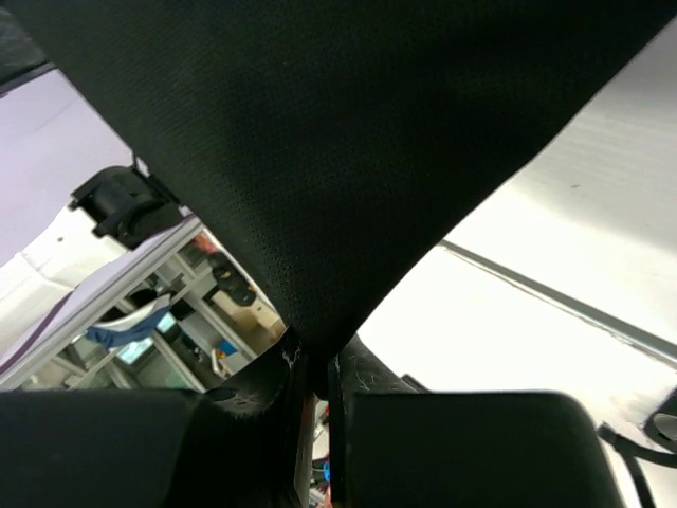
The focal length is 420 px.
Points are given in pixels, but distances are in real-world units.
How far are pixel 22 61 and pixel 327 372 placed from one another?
0.215 meters

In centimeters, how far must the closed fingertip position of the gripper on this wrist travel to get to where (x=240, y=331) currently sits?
243.2

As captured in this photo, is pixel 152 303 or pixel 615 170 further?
pixel 152 303

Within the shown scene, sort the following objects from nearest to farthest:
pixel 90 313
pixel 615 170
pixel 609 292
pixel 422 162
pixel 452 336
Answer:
1. pixel 422 162
2. pixel 615 170
3. pixel 609 292
4. pixel 452 336
5. pixel 90 313

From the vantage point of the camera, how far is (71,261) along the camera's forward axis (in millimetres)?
439

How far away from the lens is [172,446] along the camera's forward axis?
0.031 m

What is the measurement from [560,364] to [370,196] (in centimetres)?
23.9

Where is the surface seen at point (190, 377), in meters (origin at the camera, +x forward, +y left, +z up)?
(2.327, 0.836, -0.671)

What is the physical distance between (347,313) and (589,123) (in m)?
0.115

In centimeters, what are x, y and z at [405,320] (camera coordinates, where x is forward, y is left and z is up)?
(44.7, -6.9, -6.7)

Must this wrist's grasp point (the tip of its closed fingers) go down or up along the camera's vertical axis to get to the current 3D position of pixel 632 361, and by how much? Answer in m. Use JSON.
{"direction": "down", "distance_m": 0.038}

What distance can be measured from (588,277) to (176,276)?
2532 millimetres

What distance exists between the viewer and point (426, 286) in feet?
1.127

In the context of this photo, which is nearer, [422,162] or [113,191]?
[422,162]

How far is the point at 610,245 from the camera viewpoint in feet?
0.599

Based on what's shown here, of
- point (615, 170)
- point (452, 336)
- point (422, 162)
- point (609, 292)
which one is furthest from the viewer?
point (452, 336)

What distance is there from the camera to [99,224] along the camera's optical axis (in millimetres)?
442

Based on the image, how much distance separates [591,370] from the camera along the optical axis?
0.262 metres

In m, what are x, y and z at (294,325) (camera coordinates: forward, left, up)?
(0.116, 0.013, -0.019)

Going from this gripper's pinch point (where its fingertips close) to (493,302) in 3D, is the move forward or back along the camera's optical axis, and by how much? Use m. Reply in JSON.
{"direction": "forward", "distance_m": 0.137}

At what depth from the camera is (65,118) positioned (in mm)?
649

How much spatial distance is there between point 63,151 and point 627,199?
76.9 cm

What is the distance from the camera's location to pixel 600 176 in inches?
6.40

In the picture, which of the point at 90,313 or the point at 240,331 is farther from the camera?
the point at 240,331

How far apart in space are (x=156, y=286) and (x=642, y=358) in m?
2.517

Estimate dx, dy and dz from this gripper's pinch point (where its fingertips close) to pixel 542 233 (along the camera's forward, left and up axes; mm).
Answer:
(59, -106, 31)

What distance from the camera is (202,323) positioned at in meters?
2.491
